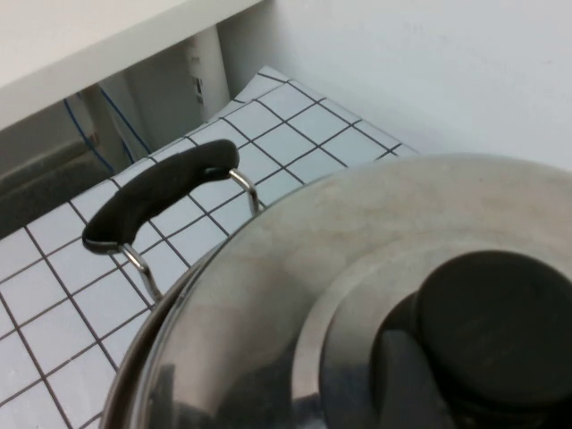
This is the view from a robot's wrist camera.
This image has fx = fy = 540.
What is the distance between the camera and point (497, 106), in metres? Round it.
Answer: 0.42 metres
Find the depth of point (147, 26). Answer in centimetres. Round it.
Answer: 49 centimetres
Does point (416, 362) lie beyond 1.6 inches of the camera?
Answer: Yep
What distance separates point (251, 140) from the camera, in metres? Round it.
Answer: 0.49 metres
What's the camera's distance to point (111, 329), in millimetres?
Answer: 384 millimetres
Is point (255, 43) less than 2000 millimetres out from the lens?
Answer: Yep
